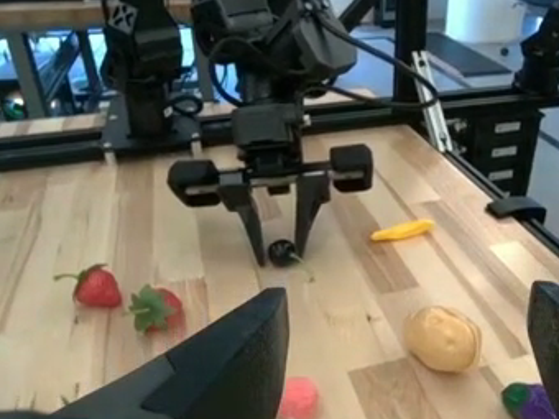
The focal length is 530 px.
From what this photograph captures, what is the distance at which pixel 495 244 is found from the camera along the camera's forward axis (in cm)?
49.9

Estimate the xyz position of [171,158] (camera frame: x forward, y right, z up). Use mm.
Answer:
(721, -136, 66)

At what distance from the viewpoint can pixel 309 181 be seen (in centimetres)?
48.8

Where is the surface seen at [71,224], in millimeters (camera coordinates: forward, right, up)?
(585, -211, -16)

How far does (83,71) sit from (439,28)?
349.9cm

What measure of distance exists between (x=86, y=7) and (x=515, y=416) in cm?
177.1

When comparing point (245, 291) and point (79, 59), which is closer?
point (245, 291)

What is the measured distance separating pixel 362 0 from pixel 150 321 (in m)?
0.497

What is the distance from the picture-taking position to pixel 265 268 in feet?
1.615

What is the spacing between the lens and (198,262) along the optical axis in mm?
508

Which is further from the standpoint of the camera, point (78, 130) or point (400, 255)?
point (78, 130)

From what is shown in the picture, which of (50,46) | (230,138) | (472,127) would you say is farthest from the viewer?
(50,46)

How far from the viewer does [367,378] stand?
14.44 inches

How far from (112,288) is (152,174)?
9.82 inches

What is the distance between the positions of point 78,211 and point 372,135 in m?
0.391

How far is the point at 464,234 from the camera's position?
0.518 metres

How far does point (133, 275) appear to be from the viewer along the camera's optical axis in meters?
0.497

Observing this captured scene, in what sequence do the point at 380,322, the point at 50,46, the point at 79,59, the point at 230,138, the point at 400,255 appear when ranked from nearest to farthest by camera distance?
the point at 380,322 < the point at 400,255 < the point at 230,138 < the point at 50,46 < the point at 79,59

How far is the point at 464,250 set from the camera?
492mm

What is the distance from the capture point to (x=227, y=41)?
506 mm

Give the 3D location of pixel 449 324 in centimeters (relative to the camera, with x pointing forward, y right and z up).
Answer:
(35.3, 11.7, -7.9)

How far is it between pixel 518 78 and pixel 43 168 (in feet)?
2.345

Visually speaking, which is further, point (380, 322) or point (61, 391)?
point (380, 322)
